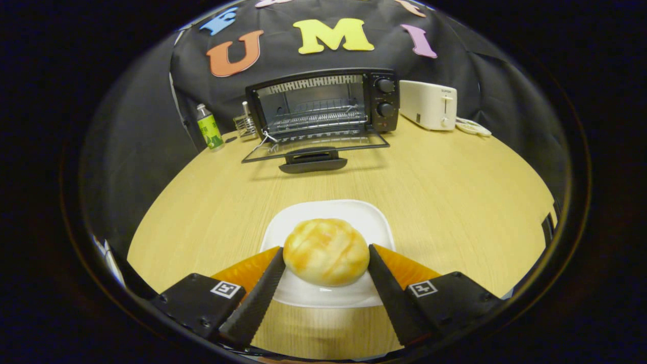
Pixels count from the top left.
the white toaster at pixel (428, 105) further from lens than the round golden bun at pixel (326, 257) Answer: yes
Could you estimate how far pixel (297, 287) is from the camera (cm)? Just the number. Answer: 11.8
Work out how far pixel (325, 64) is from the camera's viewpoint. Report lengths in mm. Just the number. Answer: 538
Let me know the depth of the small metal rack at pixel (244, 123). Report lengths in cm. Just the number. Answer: 45.2
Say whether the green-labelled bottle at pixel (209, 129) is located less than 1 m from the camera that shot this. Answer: yes
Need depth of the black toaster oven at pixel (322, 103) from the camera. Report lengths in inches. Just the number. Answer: 19.7
